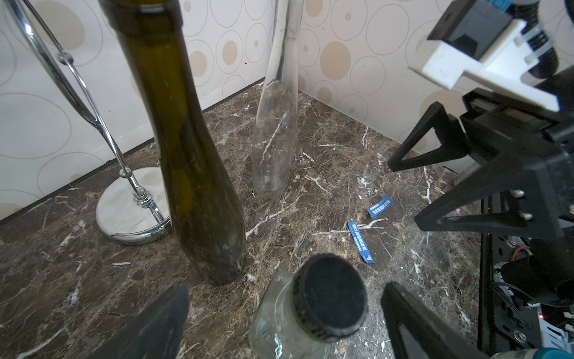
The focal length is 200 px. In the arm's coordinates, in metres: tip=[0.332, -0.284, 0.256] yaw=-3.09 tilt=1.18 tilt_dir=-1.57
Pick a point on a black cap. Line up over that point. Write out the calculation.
Black cap: at (329, 293)
Spot straight below the gripper: (284, 292)
Offset right in the image ≈ 0.015 m
Offset up in the image ≈ -0.005 m
Image right, in the arm's axes = (cos(yaw), sin(yaw)) = (cos(-3.09), sin(-3.09)) = (-0.999, -0.052)
Image up, in the arm's axes = (-sin(yaw), cos(yaw)) = (0.052, -0.999)
Move = offset right × image right + offset up × image up = 0.015 × (-0.999, -0.052) + (-0.005) × (0.052, -0.999) = (-0.015, 0.004) m
Goal = tip + move = (0.332, -0.284) + (-0.015, 0.004) = (0.317, -0.280) m
Length of the move = √((-0.015)² + 0.004²) = 0.016 m
Lined up before the move (within 0.02 m)? 0.016 < 0.02, so yes
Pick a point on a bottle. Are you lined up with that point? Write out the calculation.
Bottle: at (206, 212)
Spot straight below the gripper: (284, 292)
Offset right in the image ≈ -0.061 m
Offset up in the image ≈ 0.067 m
Image right, in the arm's axes = (cos(yaw), sin(yaw)) = (cos(-3.09), sin(-3.09)) = (-0.999, -0.052)
Image up, in the arm's axes = (-sin(yaw), cos(yaw)) = (0.052, -0.999)
Move = offset right × image right + offset up × image up = -0.061 × (-0.999, -0.052) + 0.067 × (0.052, -0.999) = (0.064, -0.064) m
Goal = tip + move = (0.332, -0.284) + (0.064, -0.064) = (0.396, -0.348) m
Length of the move = √(0.064² + (-0.064)²) = 0.091 m
Lined up (within 0.02 m)? 0.091 ≥ 0.02, so no
